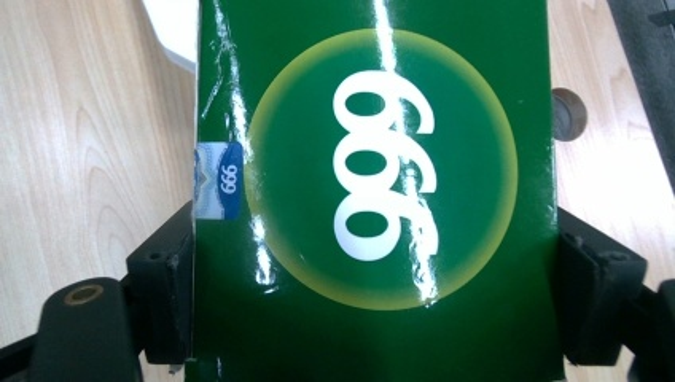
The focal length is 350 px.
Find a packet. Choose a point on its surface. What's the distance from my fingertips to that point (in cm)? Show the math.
Where the fingertips would meet: pixel (364, 210), depth ≈ 11.2 cm
Packet: pixel (376, 228), depth ≈ 7.3 cm
Ahead = object depth − fingertip depth = 7.3 − 11.2 = -3.9 cm
Right of the fingertips ≈ 0.0 cm
Down from the fingertips ≈ 0.1 cm
Total distance = √(ahead² + right² + down²) = √((-3.9)² + 0.0² + 0.1²) = 3.9 cm
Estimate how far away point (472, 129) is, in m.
0.075
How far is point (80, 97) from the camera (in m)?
0.254
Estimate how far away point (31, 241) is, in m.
0.241
